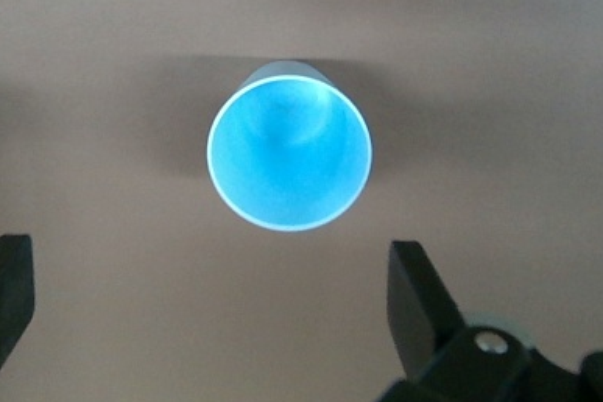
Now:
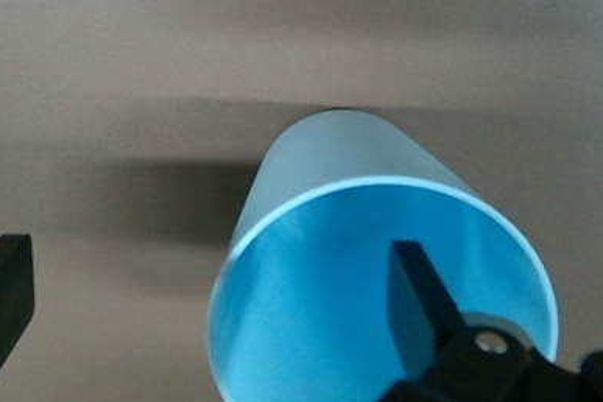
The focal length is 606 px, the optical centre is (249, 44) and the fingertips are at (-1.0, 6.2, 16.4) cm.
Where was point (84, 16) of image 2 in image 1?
[136, 8]
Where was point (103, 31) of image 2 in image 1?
[147, 17]
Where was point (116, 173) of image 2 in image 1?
[155, 103]
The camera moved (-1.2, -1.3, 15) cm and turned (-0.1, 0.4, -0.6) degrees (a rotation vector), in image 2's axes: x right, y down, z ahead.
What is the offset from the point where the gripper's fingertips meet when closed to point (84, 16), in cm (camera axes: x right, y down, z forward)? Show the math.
Match in image 1: (136, 8)
Lens distortion: small
With the camera's turn undone = (136, 8) rotated by (0.1, -0.4, 0.6) degrees = (132, 6)
Disparity in x = 132 − 84 = 48 px
Pixels from centre = 132 − 249 = -117 px
Depth = (focal length × move right − pixels from centre × move ahead) / disparity = (606 × (-1.2) − (-117) × 15) / 48 = (-727.2 − (-1755)) / 48 = 1027.8 / 48 = 21.4 cm
Right of the camera = (x − centre x) × depth / focal length = (84 − 249) × 21.4 / 606 = -5.8 cm
Down from the camera = (y − centre y) × depth / focal length = (16 − 44) × 21.4 / 606 = -1.0 cm
From the fingertips = (right, down, depth) − fingertips = (-5.8, -1.0, 21.4) − (-1.0, 6.2, 16.4) = (-4.8, -7.2, 5.0) cm
Between the fingers? no
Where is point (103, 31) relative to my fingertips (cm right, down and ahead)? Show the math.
Match in image 1: (147, 17)
Lens distortion: small
With the camera's turn undone = (147, 17) rotated by (0.1, -0.4, 0.6) degrees = (143, 15)
Disparity in x = 143 − 103 = 40 px
Pixels from centre = 143 − 249 = -106 px
Depth = (focal length × move right − pixels from centre × move ahead) / disparity = (606 × (-1.2) − (-106) × 15) / 40 = (-727.2 − (-1590)) / 40 = 862.8 / 40 = 21.6 cm
Right of the camera = (x − centre x) × depth / focal length = (103 − 249) × 21.6 / 606 = -5.2 cm
Down from the camera = (y − centre y) × depth / focal length = (31 − 44) × 21.6 / 606 = -0.5 cm
From the fingertips = (right, down, depth) − fingertips = (-5.2, -0.5, 21.6) − (-1.0, 6.2, 16.4) = (-4.2, -6.7, 5.2) cm
Between the fingers? no
